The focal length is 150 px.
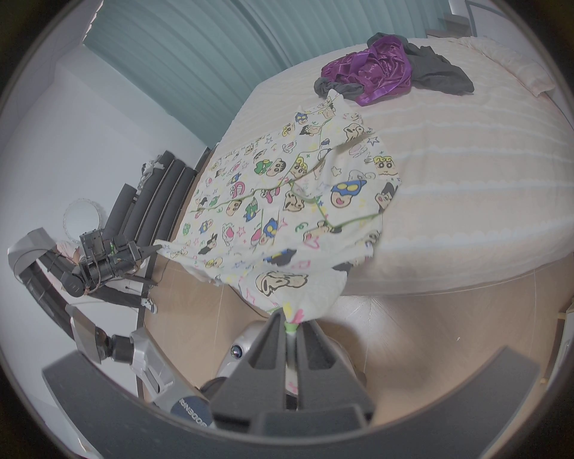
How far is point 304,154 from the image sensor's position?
30.9cm

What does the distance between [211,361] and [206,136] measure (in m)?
2.576

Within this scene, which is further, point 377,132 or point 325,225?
point 377,132

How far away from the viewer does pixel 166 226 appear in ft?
5.109

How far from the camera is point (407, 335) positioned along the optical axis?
1.272 feet

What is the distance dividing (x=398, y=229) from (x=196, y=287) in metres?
1.267

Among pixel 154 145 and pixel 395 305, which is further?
pixel 154 145

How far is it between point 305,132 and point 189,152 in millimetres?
2222

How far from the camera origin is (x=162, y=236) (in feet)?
4.977

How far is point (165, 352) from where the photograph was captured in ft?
2.985

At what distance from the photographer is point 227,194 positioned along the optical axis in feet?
1.337

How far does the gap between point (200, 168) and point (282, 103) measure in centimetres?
193.6

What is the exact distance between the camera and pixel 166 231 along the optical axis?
155.7cm

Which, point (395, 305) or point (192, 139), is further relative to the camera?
point (192, 139)

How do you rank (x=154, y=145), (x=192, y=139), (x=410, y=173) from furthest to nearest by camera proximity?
1. (x=192, y=139)
2. (x=154, y=145)
3. (x=410, y=173)

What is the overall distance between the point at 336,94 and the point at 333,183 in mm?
293

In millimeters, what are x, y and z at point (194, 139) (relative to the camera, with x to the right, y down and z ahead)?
(-1345, -1313, 1853)

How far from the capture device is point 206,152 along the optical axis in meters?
2.061

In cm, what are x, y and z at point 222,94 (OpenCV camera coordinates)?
(-74.4, -156.4, 135.6)

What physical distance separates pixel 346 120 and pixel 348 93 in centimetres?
15.7

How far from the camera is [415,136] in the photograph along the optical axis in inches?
8.23

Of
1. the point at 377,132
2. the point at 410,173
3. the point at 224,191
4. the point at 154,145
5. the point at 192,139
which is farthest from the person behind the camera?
the point at 192,139

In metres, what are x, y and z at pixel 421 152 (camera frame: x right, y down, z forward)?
(0.229, -0.131, 0.195)
